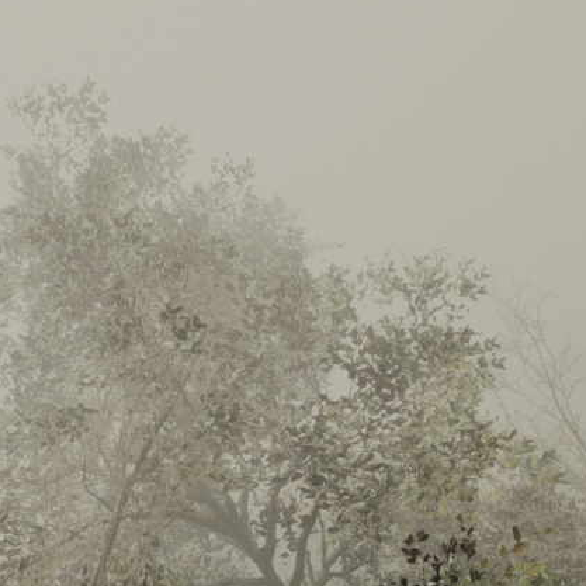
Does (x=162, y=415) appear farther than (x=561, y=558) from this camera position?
No

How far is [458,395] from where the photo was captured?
7337mm

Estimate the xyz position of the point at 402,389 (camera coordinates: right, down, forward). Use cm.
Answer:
(170, 158, 729)

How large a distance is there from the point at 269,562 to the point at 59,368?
5.66m

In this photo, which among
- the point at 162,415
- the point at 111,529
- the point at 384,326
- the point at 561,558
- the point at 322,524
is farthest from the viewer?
the point at 561,558

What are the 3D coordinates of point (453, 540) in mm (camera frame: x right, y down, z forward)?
(1830, 2886, 5159)

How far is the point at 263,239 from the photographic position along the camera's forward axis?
11.2 m

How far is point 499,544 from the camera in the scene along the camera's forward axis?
11.9 m

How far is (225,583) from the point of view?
28.9 ft

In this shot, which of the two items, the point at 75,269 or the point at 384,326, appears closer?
the point at 75,269

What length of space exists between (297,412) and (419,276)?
3.23m

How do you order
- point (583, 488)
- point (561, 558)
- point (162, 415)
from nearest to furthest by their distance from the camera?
point (162, 415) < point (561, 558) < point (583, 488)

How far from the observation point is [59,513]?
9449mm

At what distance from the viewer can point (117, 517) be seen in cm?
465

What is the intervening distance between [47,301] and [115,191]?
5.29m

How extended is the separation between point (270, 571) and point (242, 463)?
348 cm

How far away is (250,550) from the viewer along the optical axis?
8570mm

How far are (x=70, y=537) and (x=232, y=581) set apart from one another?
3531 millimetres

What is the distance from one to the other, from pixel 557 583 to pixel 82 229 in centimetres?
1013

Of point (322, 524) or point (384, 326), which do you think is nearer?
point (384, 326)

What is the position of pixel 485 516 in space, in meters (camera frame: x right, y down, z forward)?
(5.14, 6.10, 12.21)

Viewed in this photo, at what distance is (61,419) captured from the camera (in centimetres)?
599
